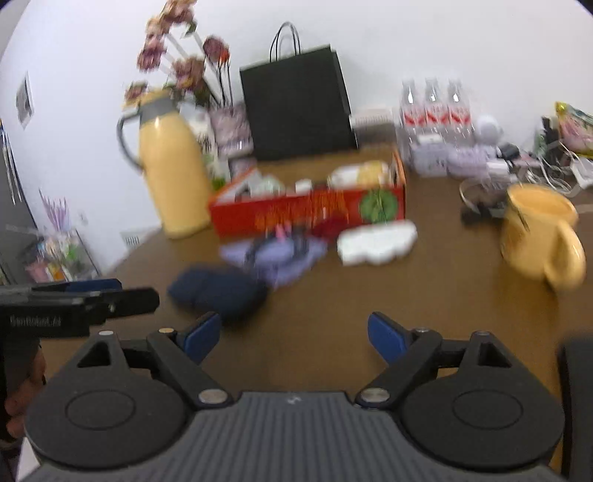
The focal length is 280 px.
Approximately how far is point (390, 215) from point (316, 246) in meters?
0.117

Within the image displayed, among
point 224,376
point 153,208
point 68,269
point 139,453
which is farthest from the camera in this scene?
point 68,269

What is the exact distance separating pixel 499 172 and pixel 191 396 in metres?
0.670

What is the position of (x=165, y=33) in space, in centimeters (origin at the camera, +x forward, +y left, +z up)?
(48.0, 33.5, 54.7)

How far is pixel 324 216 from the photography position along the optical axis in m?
0.413

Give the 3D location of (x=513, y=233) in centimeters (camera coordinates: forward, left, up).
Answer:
(24.5, -24.8, 1.8)

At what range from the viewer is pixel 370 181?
1.506 feet

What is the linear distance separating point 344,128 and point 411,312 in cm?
48.5

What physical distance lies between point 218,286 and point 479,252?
12.99 inches

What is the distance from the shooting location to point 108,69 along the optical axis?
0.757 meters

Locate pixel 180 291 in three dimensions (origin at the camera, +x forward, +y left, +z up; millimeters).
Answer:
(331, 150, -54)

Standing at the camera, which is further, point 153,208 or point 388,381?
point 153,208

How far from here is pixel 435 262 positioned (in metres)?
0.308

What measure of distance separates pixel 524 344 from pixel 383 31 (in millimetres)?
719

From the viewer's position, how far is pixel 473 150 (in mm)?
502

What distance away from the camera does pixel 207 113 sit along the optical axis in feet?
2.195

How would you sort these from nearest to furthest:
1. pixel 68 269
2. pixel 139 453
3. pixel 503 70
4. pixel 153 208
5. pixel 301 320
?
1. pixel 139 453
2. pixel 301 320
3. pixel 503 70
4. pixel 153 208
5. pixel 68 269

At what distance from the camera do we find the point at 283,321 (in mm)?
284

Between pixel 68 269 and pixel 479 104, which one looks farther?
pixel 68 269

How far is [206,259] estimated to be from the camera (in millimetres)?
439

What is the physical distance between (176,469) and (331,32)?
80.1 centimetres

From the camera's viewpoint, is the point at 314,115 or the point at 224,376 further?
the point at 314,115

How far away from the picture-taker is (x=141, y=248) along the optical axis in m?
0.556
